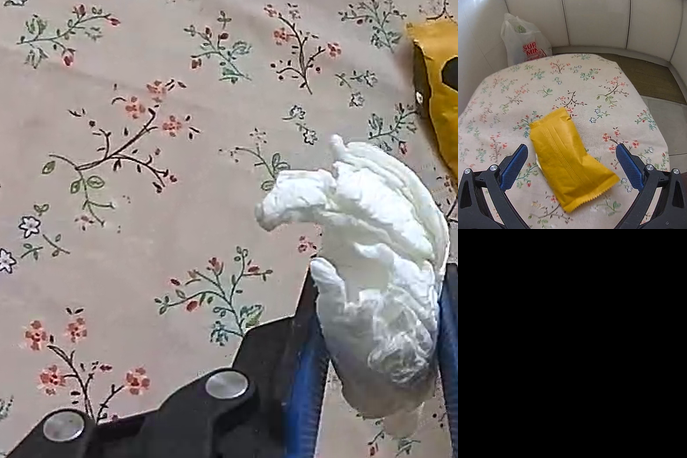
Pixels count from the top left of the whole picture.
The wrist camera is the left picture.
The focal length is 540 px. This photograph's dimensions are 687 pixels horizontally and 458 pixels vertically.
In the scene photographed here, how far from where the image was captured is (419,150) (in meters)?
0.324

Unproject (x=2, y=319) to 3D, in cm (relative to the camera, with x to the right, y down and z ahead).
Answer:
(-9.3, 3.8, 20.5)

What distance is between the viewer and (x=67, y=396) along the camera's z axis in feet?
0.685

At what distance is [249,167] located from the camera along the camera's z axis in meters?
0.270

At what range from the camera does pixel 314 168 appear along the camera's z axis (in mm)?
286

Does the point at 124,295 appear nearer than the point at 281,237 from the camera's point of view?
Yes

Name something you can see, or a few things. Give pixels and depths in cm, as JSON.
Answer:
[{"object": "crumpled white paper tissue", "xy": [372, 262], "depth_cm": 10.2}]

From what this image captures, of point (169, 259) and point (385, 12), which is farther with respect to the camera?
point (385, 12)

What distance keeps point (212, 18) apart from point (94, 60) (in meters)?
0.075

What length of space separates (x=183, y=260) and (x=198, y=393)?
162 millimetres

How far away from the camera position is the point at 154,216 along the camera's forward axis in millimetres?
244

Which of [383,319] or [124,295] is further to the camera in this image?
[124,295]

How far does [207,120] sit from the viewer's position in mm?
267

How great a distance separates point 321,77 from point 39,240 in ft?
0.608

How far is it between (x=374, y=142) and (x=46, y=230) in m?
0.193

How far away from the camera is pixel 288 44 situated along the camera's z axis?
0.984 feet

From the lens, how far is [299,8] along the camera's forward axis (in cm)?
31.4

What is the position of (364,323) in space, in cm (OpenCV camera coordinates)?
(2.5, 1.8, 10.0)
